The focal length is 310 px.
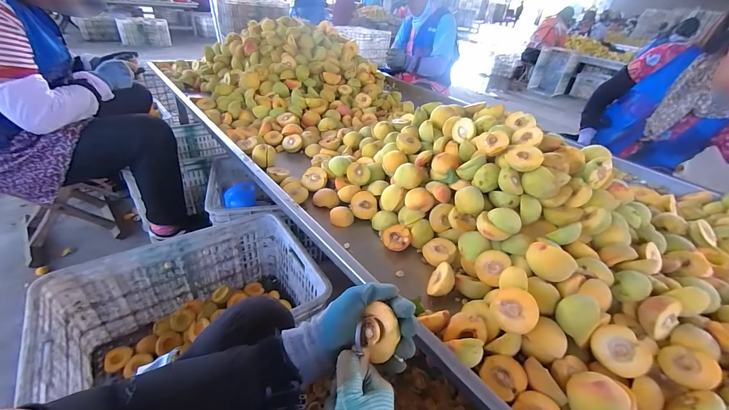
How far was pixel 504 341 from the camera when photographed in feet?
1.46

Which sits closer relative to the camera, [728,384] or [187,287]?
[728,384]

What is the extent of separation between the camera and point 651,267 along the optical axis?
1.682 ft

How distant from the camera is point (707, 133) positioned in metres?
1.10

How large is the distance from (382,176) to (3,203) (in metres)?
1.58

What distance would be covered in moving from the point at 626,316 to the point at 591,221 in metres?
0.16

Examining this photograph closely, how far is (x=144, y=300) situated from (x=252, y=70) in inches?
34.01

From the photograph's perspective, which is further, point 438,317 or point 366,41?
point 366,41

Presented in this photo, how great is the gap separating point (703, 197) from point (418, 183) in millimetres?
914

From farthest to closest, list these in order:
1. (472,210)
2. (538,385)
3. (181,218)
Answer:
(181,218) → (472,210) → (538,385)

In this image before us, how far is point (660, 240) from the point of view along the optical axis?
24.15 inches

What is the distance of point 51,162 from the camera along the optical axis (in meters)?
0.84

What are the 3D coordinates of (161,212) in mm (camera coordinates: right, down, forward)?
(-700, 27, 1069)

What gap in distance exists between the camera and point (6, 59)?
0.74 metres

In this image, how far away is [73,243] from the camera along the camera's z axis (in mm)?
1110

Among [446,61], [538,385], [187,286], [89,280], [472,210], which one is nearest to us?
[538,385]

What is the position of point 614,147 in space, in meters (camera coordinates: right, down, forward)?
(1.015, -0.233, 1.259)

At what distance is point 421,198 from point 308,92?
31.45 inches

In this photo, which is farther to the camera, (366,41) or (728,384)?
(366,41)

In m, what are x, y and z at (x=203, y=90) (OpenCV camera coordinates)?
(-0.722, -0.514, 1.391)

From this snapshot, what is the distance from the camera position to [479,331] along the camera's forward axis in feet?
1.49

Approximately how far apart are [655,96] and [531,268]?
3.709 ft

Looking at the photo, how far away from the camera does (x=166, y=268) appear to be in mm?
793
